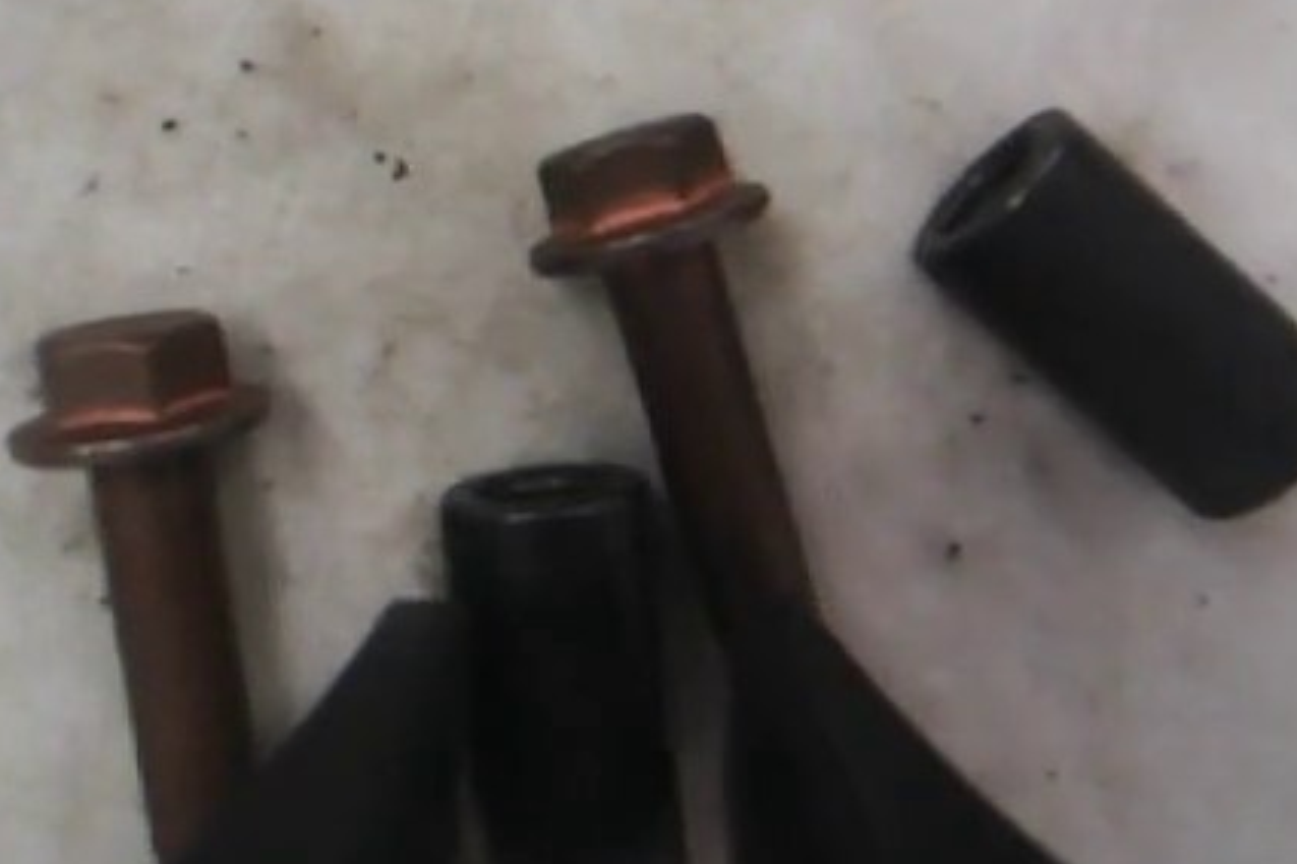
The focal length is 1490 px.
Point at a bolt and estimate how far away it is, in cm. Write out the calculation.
Pixel: (144, 392)
Edge pixels: (101, 321), (250, 728)
Apparent size = sqrt((250 - 101)**2 + (728 - 321)**2) = 433 px
Actual size ~ 3.6 cm
Depth = focal length * actual size / apparent size = 1490 * 3.6 / 433 = 12.4 cm
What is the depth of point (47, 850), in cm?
13.1
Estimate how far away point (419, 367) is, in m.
0.13
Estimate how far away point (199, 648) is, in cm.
12.1
